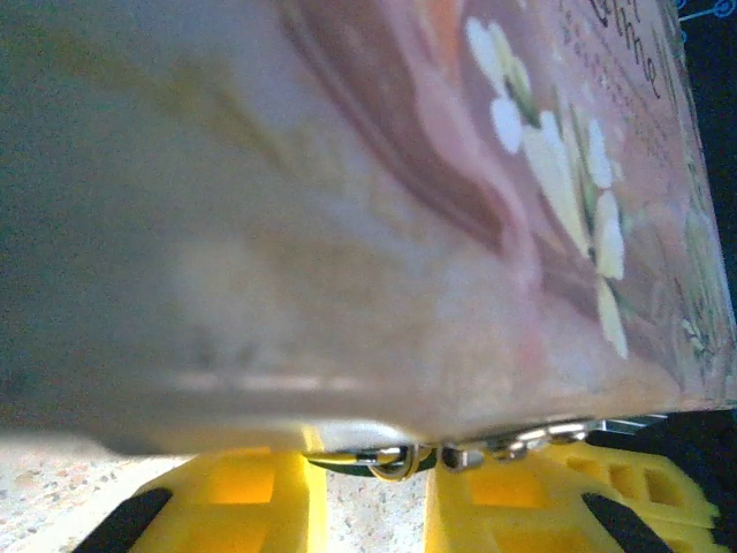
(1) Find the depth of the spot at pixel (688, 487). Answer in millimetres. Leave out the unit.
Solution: 137
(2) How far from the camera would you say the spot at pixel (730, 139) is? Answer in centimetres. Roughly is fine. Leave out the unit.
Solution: 46
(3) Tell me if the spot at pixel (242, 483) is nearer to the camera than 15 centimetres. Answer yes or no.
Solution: Yes
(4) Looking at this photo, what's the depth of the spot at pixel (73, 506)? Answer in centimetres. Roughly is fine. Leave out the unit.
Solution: 12
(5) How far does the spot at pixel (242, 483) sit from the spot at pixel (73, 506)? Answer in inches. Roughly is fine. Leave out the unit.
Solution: 3
